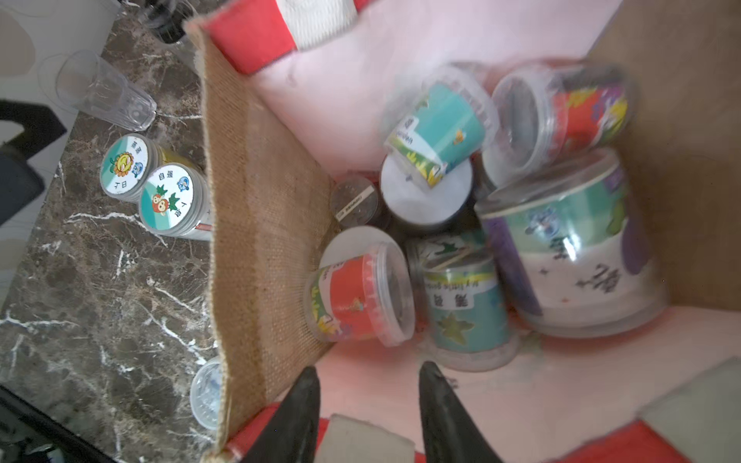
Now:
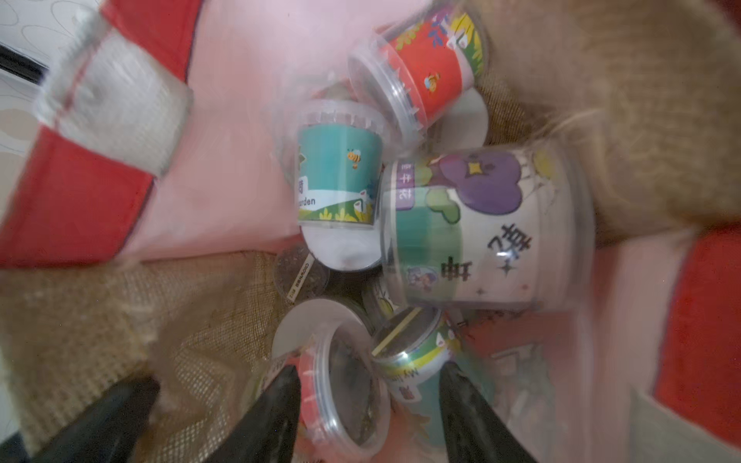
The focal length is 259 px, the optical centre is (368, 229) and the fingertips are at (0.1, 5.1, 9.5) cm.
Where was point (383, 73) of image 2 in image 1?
[546, 107]
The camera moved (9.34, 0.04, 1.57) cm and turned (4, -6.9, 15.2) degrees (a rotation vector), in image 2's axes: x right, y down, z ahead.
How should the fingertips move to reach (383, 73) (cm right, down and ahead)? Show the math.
Same point in image 1: (546, 107)
Lens distortion: small
With the camera's turn undone = (546, 107) rotated by (-4, 6.9, -15.2) degrees = (548, 71)
Shift in x = 548 - 383 = 165 px
Pixels from centre = 548 - 368 = 180 px
Depth = (focal length * move right - pixels from centre * move ahead) / shift = (259 * 9.34 - 180 * 1.57) / 165 = (2419.06 - 282.6) / 165 = 2136.46 / 165 = 12.9 cm
Right of the camera ~ 0.7 cm
Down from the camera ~ -7.2 cm
From the fingertips = (right, down, depth) - fingertips = (0.7, -7.2, 12.9) - (0.1, 5.1, 9.5) = (0.6, -12.3, 3.4) cm
Is that point where the fingertips would close? no
